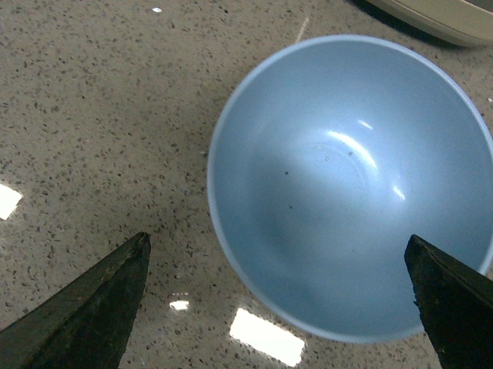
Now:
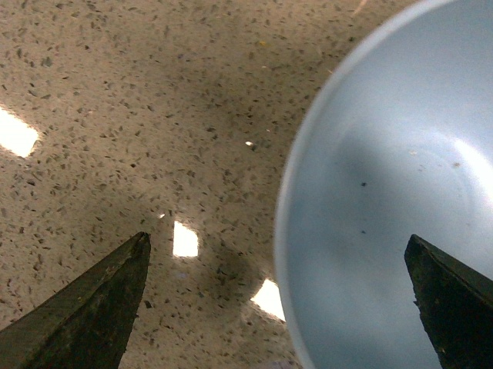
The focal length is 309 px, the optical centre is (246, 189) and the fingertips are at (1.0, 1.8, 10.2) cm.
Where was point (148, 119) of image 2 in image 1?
[128, 142]
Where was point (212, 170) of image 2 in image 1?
[176, 173]
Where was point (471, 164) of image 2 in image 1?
[361, 152]
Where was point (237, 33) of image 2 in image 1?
[187, 79]
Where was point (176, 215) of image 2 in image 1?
[152, 207]
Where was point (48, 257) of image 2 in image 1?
[58, 247]
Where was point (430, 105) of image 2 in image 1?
[323, 113]
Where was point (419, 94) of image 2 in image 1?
[310, 107]
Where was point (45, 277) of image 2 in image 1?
[56, 262]
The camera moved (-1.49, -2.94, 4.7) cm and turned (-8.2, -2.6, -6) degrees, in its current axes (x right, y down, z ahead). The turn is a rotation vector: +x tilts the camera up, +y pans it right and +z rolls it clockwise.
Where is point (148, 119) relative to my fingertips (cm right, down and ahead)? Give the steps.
Match in image 1: (128, 142)
Lens distortion: small
Corrected for the turn = (128, 142) rotated by (8.2, 2.6, 6) degrees = (148, 85)
Parallax in y = 85 − 119 = -34 px
Pixels from centre = 85 − 189 = -104 px
Depth = (focal length × move down − pixels from centre × move ahead) ÷ parallax = (309 × (-2.94) − (-104) × 4.7) ÷ (-34) = (-908.46 − (-488.8)) ÷ (-34) = -419.66 ÷ (-34) = 12.3 cm
Right of the camera = (x − centre x) × depth ÷ focal length = (148 − 246) × 12.3 ÷ 309 = -3.9 cm
Down from the camera = (y − centre y) × depth ÷ focal length = (119 − 189) × 12.3 ÷ 309 = -2.8 cm
Offset = (right, down, depth) − fingertips = (-3.9, -2.8, 12.3) − (1.0, 1.8, 10.2) = (-4.9, -4.6, 2.1) cm
Is that point where the fingertips would close? no
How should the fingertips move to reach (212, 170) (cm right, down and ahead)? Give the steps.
Match in image 1: (176, 173)
Lens distortion: small
Corrected for the turn = (176, 173) rotated by (8.2, 2.6, 6) degrees = (194, 122)
Parallax in y = 122 − 170 = -48 px
Pixels from centre = 122 − 189 = -67 px
Depth = (focal length × move down − pixels from centre × move ahead) ÷ parallax = (309 × (-2.94) − (-67) × 4.7) ÷ (-48) = (-908.46 − (-314.9)) ÷ (-48) = -593.56 ÷ (-48) = 12.4 cm
Right of the camera = (x − centre x) × depth ÷ focal length = (212 − 246) × 12.4 ÷ 309 = -1.4 cm
Down from the camera = (y − centre y) × depth ÷ focal length = (170 − 189) × 12.4 ÷ 309 = -0.8 cm
Offset = (right, down, depth) − fingertips = (-1.4, -0.8, 12.4) − (1.0, 1.8, 10.2) = (-2.4, -2.6, 2.2) cm
Is that point where the fingertips would close? no
